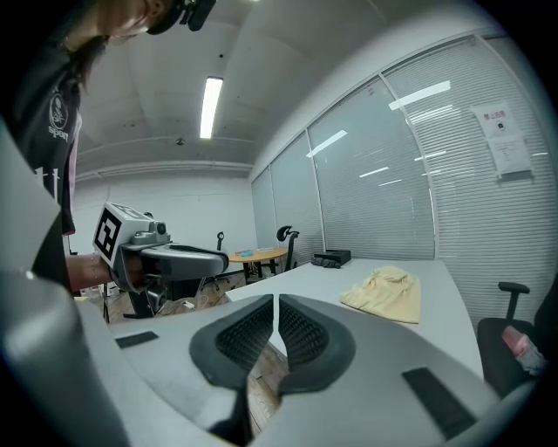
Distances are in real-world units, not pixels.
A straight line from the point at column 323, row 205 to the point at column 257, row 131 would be 2.46 metres long.
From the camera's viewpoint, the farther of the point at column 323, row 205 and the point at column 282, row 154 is the point at column 282, row 154.
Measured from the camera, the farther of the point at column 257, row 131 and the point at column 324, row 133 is the point at column 257, row 131.
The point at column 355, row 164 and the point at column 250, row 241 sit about 2.63 metres from each other.
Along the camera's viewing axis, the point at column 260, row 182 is 2.75 metres out.
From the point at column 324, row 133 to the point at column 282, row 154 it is 0.85 metres.
